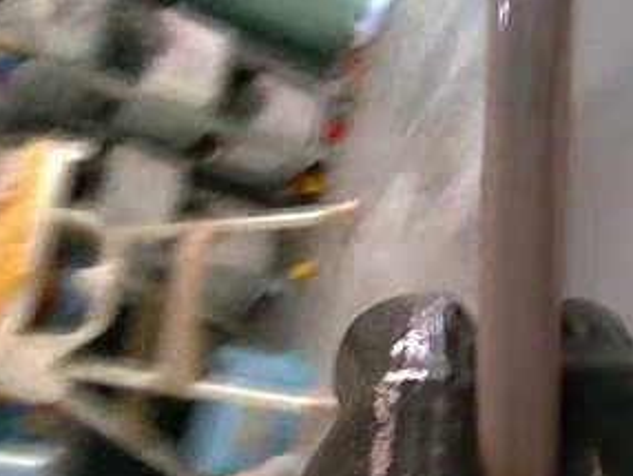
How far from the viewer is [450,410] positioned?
67 millimetres

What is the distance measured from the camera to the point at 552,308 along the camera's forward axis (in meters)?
0.07

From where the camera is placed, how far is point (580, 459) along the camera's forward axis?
0.194 ft

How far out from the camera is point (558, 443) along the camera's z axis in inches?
2.42

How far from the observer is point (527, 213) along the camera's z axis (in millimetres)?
70
